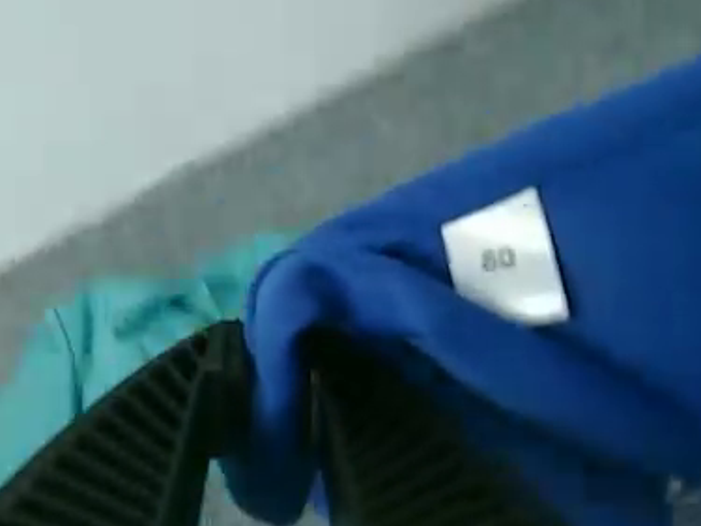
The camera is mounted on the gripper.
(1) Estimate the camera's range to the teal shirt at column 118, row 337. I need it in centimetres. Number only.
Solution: 43.7
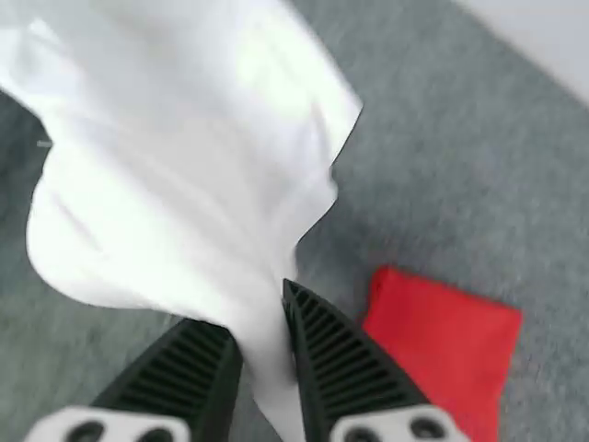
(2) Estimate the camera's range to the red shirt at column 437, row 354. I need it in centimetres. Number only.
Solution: 33.3
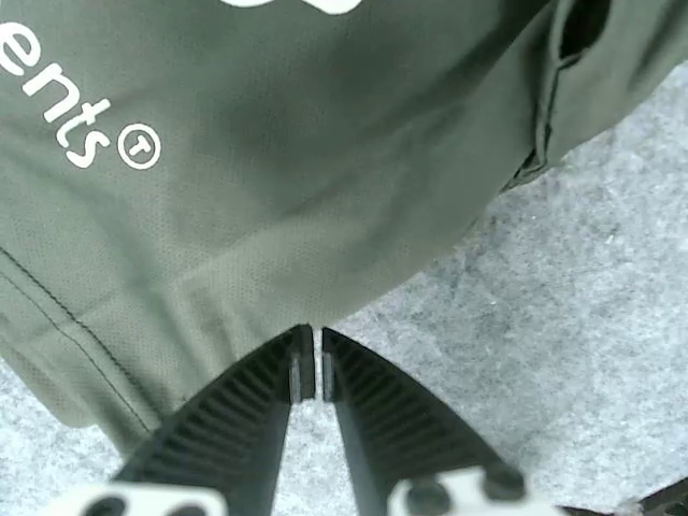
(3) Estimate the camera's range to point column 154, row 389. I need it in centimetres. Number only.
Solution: 19.8
